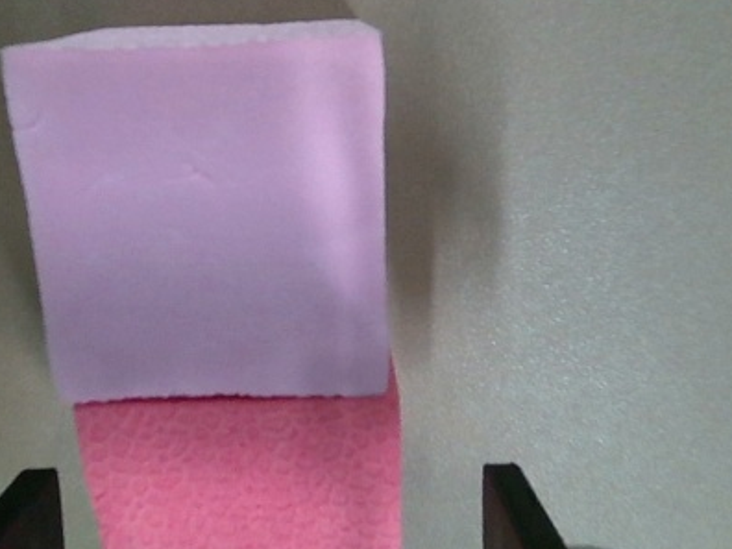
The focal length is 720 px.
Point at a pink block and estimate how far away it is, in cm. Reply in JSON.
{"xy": [196, 213], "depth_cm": 11.8}
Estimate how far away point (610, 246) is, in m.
0.178
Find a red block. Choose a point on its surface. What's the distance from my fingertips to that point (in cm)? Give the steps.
Where the fingertips would meet: pixel (273, 474), depth ≈ 16.4 cm
Red block: pixel (244, 525), depth ≈ 13.4 cm
Forward = object depth - fingertip depth = 13.4 - 16.4 = -3.0 cm
Right of the fingertips ≈ -0.3 cm
Down from the fingertips ≈ -0.1 cm
Straight-line distance = √(forward² + right² + down²) = √((-3.0)² + (-0.3)² + (-0.1)²) = 3.0 cm
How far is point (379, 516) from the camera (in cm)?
13.4
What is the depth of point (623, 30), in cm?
16.4
